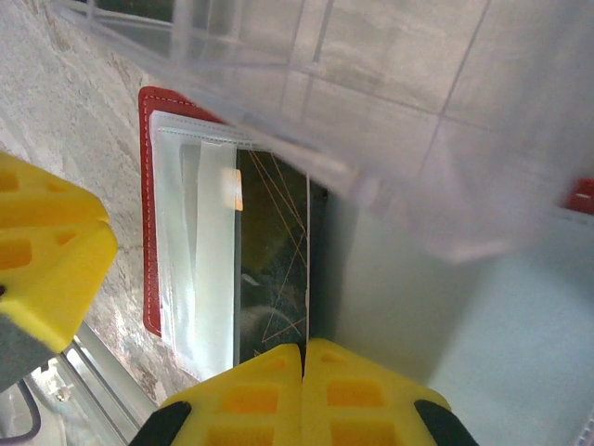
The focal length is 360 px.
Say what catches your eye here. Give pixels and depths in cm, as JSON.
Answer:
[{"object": "red bifold wallet", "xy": [148, 214], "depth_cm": 14.4}, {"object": "thin dark card", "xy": [273, 269], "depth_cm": 9.5}]

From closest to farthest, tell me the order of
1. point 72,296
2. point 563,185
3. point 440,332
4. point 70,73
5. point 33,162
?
point 563,185 → point 440,332 → point 72,296 → point 70,73 → point 33,162

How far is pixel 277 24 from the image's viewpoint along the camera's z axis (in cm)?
9.6

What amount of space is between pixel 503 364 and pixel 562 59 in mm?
61

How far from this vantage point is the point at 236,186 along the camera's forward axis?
0.097 meters

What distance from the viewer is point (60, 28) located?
0.575 ft

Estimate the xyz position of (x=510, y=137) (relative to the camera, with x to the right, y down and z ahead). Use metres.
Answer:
(0.040, -0.016, 0.068)

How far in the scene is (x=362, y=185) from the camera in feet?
0.297

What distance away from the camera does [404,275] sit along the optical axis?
0.290 ft

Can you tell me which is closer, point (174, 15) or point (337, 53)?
point (337, 53)

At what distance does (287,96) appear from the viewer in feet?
0.322

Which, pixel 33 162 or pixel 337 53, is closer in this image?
pixel 337 53

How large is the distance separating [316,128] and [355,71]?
0.017m

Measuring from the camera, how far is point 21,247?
0.105 metres

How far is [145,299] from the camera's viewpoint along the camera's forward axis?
16.6cm

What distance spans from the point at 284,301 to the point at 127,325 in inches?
5.51

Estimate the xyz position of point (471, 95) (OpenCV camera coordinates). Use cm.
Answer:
(3.4, -2.5, 7.1)

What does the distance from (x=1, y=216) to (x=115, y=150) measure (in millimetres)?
63
